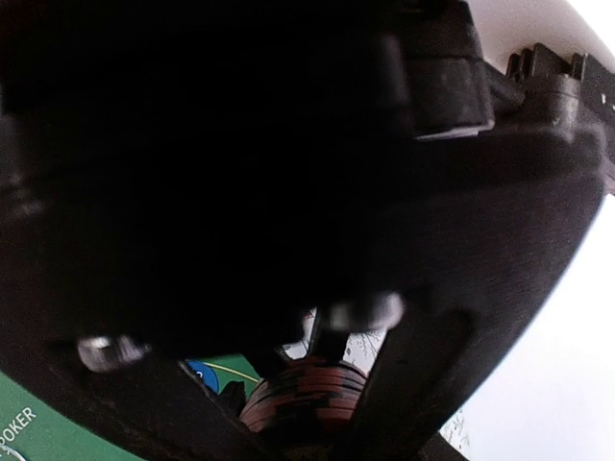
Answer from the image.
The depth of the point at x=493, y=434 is 0.45 metres.
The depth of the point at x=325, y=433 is 0.06 metres.
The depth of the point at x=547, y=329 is 0.41 metres.
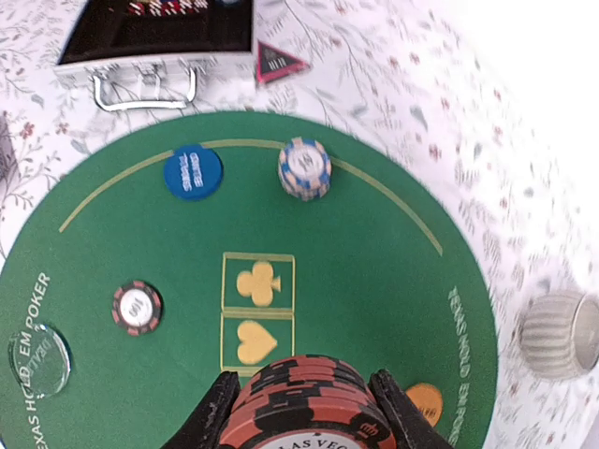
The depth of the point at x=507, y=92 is 0.39 metres.
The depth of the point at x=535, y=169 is 0.36 metres.
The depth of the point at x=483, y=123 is 0.35 metres.
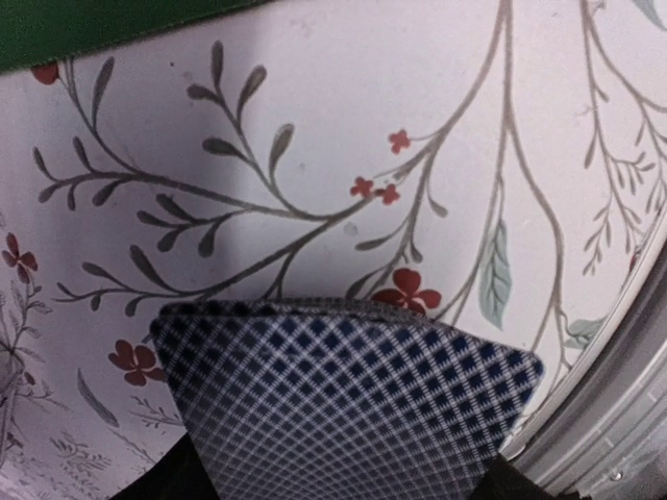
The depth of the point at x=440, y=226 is 0.07 metres.
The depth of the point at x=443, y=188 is 0.07 metres.
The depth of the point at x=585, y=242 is 0.07 metres.
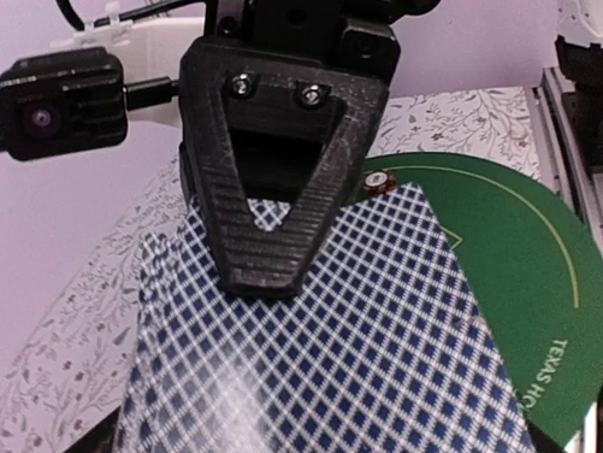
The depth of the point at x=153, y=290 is 0.08 metres.
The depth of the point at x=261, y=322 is 0.08 metres.
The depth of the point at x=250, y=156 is 0.13 metres.
